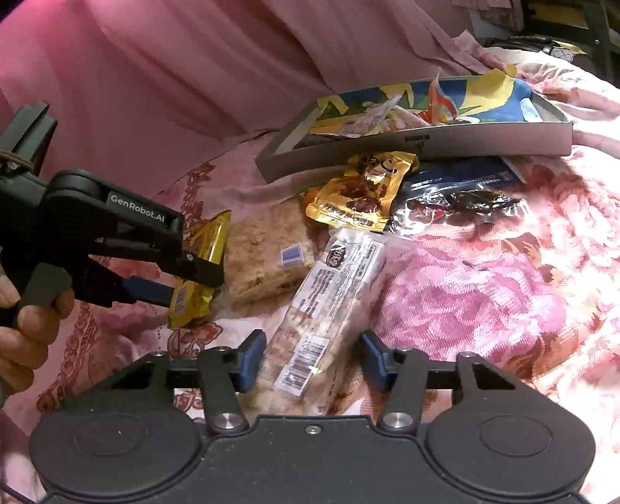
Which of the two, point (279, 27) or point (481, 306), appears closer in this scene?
point (481, 306)

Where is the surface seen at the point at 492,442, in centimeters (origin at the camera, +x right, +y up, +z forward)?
(3.7, -3.6, 4.3)

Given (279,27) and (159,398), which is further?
(279,27)

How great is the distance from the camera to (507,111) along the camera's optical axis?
0.287 metres

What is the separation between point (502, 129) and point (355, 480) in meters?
0.279

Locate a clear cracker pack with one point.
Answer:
(325, 306)

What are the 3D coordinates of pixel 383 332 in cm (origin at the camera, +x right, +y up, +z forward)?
(4.0, -3.7, 16.2)

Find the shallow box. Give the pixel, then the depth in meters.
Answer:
[492, 141], 0.213 meters

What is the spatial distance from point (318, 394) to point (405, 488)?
7.6cm

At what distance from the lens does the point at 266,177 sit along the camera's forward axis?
332 mm

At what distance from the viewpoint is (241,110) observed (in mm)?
501

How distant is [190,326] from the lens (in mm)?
203

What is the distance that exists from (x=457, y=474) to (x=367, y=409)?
0.082 metres

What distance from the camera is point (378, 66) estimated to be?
514 mm

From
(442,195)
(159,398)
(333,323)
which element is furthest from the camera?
(442,195)

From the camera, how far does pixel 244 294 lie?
0.679 ft

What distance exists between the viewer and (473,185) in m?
0.216

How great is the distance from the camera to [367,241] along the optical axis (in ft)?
0.494

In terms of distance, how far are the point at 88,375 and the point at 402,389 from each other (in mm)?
266
